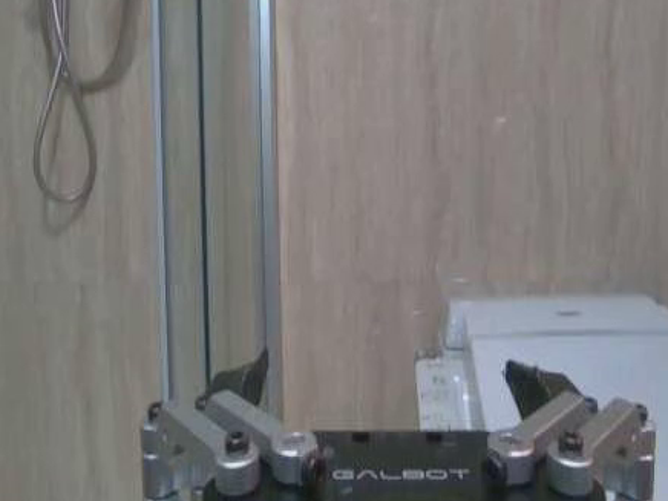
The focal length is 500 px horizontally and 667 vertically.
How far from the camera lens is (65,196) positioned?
1.109 metres

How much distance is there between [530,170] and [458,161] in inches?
6.03

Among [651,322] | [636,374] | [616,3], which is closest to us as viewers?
[636,374]

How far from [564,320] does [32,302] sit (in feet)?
3.566

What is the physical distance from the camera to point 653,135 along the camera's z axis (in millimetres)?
979

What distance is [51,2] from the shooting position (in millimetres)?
1071

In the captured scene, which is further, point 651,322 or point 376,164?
point 376,164

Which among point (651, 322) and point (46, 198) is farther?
point (46, 198)

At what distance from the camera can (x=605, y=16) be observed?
0.988 metres

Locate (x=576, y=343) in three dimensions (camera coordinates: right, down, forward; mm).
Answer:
(369, 108, 729)

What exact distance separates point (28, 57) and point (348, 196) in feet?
2.408

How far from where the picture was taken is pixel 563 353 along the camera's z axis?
2.365 feet

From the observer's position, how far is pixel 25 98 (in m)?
1.105

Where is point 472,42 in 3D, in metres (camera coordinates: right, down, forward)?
(0.296, -0.333, 1.025)

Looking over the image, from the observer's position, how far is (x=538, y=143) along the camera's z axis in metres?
1.012

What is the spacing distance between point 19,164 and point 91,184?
0.163 meters

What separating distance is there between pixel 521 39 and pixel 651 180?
0.352m

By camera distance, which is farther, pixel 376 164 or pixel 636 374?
pixel 376 164

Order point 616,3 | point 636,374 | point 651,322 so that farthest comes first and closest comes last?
point 616,3
point 651,322
point 636,374

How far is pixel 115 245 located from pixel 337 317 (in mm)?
498

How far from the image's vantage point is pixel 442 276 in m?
1.035

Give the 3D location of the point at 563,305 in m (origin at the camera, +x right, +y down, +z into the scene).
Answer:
(0.401, 0.074, 0.840)

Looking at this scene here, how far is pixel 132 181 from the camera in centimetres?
109.4
